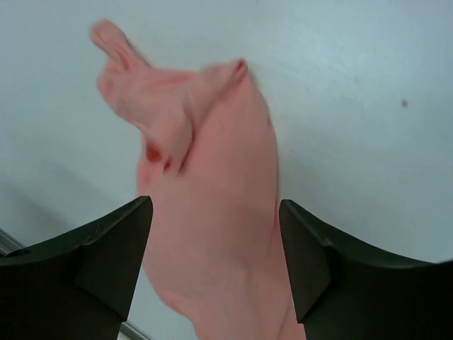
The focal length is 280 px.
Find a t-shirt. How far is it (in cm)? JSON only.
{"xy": [212, 177], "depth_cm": 37.1}
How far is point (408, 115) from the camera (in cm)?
29.8
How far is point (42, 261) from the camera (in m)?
0.06
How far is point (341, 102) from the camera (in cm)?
31.7
